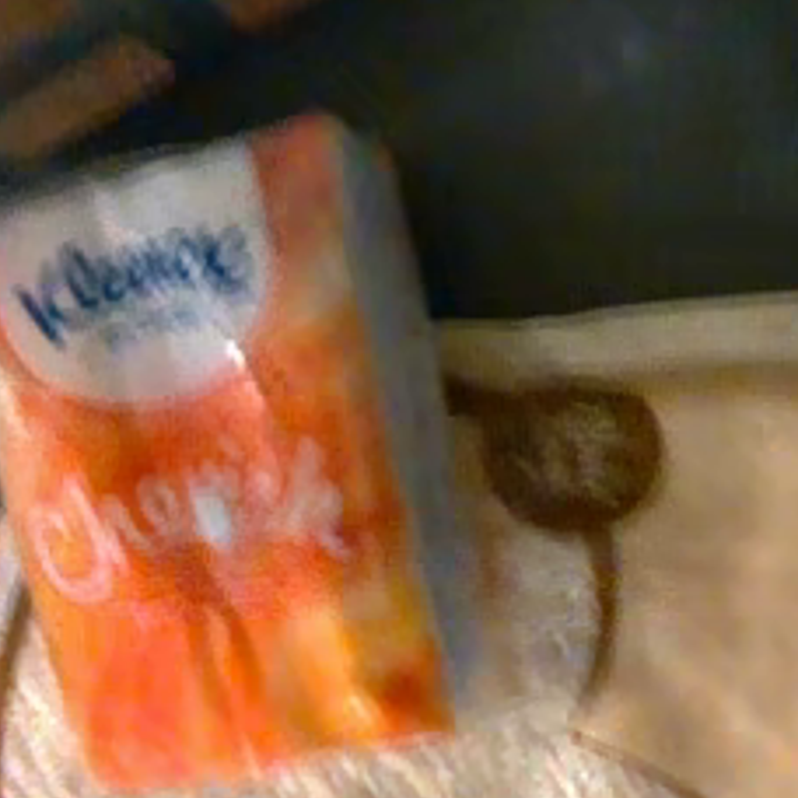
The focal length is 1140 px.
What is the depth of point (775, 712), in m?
0.150
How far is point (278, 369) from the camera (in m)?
0.128
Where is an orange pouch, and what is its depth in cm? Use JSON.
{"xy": [180, 295], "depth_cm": 12.9}
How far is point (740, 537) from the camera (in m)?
0.150
